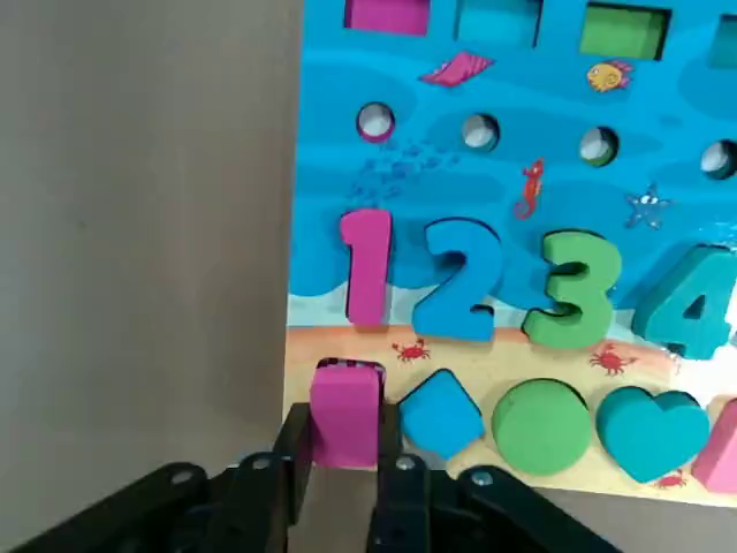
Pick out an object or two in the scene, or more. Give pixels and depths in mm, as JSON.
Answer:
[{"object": "small pink rectangular block", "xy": [343, 401], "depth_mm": 142}, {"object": "blue diamond", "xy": [437, 416], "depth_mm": 150}]

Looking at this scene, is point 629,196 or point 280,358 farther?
point 280,358

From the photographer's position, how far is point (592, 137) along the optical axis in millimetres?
134

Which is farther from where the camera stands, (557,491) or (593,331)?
(557,491)

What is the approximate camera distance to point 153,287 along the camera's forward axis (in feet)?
0.512

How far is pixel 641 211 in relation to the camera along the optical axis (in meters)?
0.137

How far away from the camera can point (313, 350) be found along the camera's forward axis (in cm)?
15.1

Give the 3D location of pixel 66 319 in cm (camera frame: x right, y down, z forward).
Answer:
(-11.0, 1.3, 16.0)

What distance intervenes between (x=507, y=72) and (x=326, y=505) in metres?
0.166

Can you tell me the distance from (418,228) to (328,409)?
64 millimetres

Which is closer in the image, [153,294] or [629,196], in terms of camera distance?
[629,196]

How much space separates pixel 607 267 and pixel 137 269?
155 mm

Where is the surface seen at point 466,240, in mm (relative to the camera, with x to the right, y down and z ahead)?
(29, -13, 136)

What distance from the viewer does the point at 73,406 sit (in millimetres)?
169

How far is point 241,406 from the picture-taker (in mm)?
166

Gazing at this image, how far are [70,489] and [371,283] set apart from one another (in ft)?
0.499

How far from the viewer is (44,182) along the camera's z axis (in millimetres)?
148

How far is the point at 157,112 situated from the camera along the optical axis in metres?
0.141
